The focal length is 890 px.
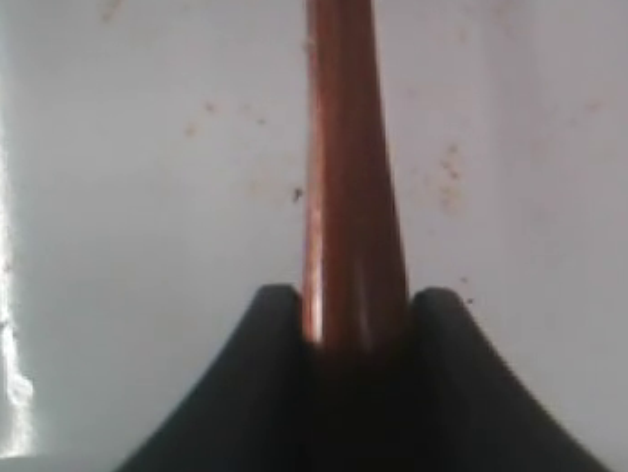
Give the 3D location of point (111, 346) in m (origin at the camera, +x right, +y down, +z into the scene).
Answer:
(-0.037, 0.020, 0.171)

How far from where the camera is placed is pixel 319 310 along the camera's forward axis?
10.5 cm

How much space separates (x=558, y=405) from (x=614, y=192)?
42 mm

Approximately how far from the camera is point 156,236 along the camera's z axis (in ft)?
0.538

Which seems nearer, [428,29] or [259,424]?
[259,424]

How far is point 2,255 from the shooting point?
167 millimetres

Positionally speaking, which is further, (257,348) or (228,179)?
(228,179)

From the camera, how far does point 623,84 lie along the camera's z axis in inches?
5.94

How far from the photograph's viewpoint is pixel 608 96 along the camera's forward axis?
0.498 feet

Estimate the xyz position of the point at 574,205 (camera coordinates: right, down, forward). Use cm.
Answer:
(4.6, -0.5, 15.8)

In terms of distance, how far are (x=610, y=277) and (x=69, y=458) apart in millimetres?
107

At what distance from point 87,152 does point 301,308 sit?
0.217 ft

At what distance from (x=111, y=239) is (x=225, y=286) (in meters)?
0.022

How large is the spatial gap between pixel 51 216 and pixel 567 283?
9.4 centimetres

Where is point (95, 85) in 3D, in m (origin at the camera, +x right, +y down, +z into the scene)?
(-0.038, -0.026, 0.157)

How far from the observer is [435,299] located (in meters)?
0.114

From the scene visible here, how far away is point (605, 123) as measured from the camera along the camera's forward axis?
153 mm

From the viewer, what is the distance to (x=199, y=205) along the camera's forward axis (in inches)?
6.37

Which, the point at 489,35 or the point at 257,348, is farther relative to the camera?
the point at 489,35

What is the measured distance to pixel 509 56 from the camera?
0.151 meters

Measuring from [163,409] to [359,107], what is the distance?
91 mm
